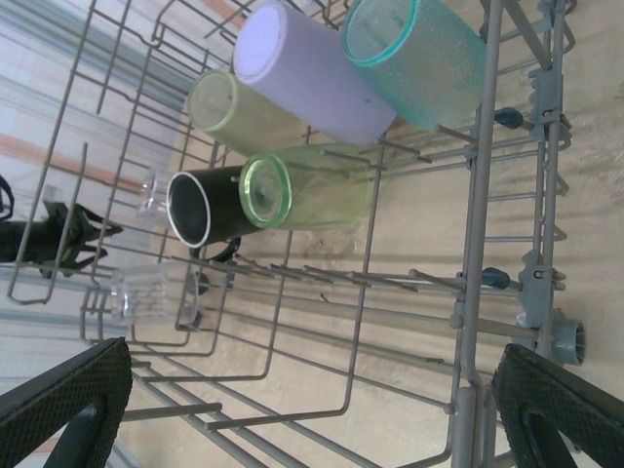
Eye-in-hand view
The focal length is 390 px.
Operator: depth from camera for pixel (366, 402)
Robot: 33.3 centimeters.
Operator: How much distance separates the camera from pixel (536, 428)?
Robot: 8.1 centimeters.
Operator: Looking at this photo, is pixel (242, 321) or pixel (590, 167) farther from where the picture was taken?
Robot: Pixel (242, 321).
Operator: Which would the camera see as farther away: pixel (146, 51) or pixel (403, 247)?
Robot: Pixel (146, 51).
Operator: What depth would a depth sensor at the camera report for pixel (577, 118)?
Robot: 26.6 centimeters.
Operator: How far off is pixel (577, 118) from pixel (366, 402)?
Robot: 27.4 centimeters.
